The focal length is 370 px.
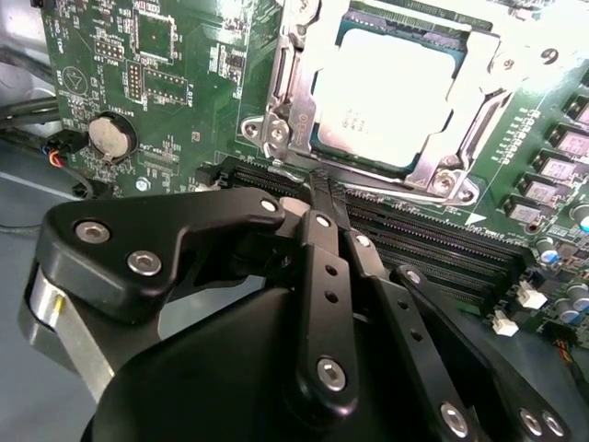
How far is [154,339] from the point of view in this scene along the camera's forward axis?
70 mm

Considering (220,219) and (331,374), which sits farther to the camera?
(220,219)

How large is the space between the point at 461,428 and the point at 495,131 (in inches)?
4.31

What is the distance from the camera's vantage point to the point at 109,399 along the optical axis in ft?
0.171

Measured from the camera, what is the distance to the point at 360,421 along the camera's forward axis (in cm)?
6.4

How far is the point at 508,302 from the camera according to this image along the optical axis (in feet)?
0.530

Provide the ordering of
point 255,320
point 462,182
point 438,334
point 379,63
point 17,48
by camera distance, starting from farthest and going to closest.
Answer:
point 17,48 → point 462,182 → point 379,63 → point 438,334 → point 255,320

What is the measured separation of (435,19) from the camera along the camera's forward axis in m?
0.115

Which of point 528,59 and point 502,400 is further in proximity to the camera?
point 528,59

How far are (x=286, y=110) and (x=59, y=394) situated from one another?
0.128 metres

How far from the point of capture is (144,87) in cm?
15.8

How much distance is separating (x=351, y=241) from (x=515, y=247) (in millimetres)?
88

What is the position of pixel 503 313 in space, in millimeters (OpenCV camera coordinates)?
(97, 43, 166)

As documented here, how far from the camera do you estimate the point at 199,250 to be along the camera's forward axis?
93 millimetres

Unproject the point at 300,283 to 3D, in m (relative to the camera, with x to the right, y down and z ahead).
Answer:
(0.002, 0.015, 0.086)

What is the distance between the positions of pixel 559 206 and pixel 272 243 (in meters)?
0.119

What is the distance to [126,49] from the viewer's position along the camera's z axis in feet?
0.491

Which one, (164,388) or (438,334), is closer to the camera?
(164,388)

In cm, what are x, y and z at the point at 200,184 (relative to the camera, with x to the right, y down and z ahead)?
(-4.1, -1.5, 16.1)

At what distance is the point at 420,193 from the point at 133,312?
4.79 inches

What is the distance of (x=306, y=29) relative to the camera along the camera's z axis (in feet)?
0.409

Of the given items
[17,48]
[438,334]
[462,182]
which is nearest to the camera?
[438,334]
